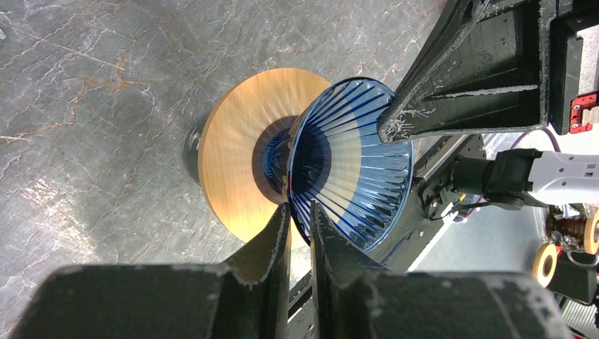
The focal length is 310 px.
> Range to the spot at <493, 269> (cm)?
Approximately 69.4 cm.
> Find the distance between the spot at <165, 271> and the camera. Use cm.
Approximately 3.3 cm.
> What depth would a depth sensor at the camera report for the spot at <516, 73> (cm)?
Approximately 14.0 cm.
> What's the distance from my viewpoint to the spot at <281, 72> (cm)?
Approximately 18.4 cm.
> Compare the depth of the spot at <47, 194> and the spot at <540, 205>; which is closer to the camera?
The spot at <47, 194>.
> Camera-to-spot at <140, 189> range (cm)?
Approximately 28.1 cm.
